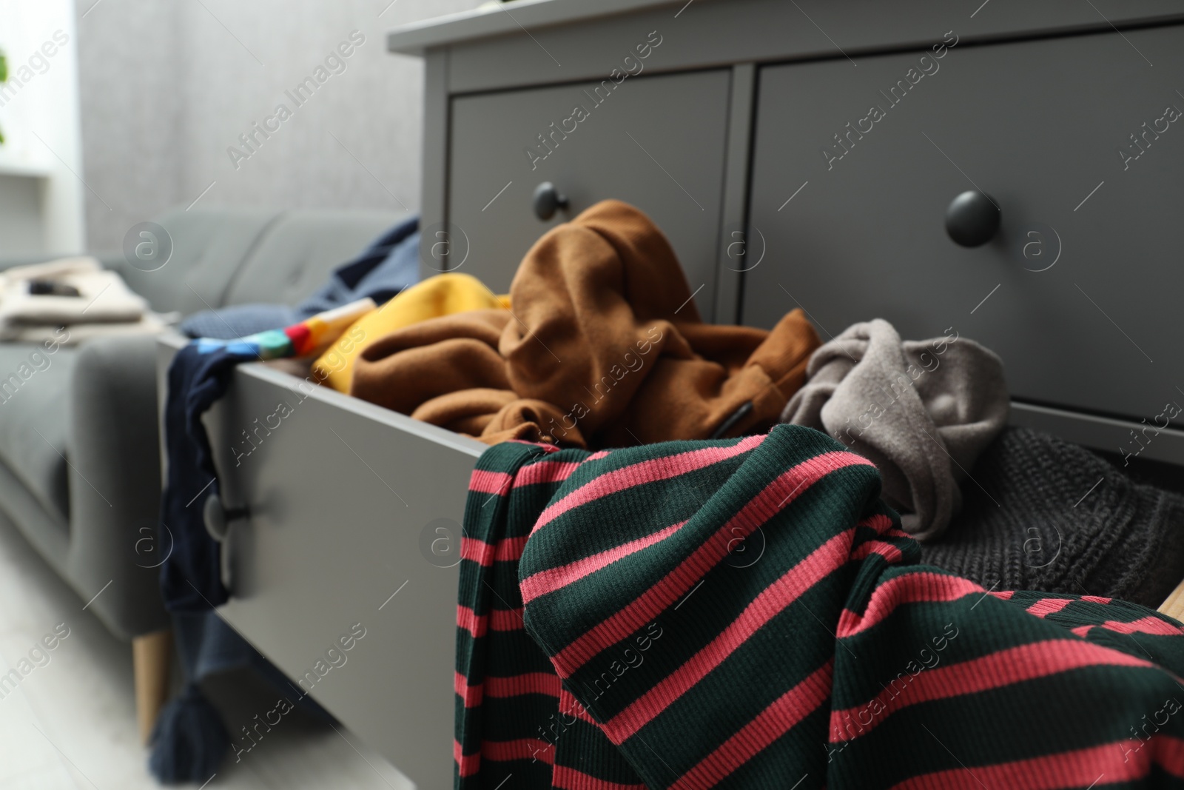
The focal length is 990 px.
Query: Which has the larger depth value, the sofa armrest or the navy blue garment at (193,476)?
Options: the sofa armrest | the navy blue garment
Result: the sofa armrest
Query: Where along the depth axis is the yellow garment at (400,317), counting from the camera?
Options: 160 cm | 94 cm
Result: 94 cm
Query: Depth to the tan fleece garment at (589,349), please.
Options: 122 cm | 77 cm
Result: 77 cm
